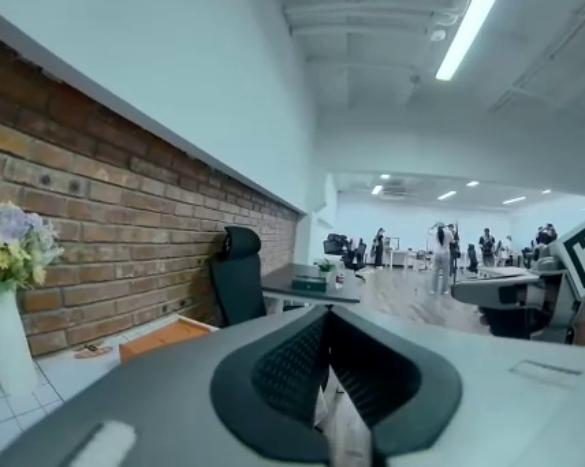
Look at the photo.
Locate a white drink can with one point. The camera can't see the white drink can from here.
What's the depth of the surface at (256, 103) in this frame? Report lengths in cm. about 105 centimetres
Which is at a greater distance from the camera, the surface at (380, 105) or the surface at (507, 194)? the surface at (507, 194)
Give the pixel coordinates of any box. (171, 333)
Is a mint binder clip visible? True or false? false
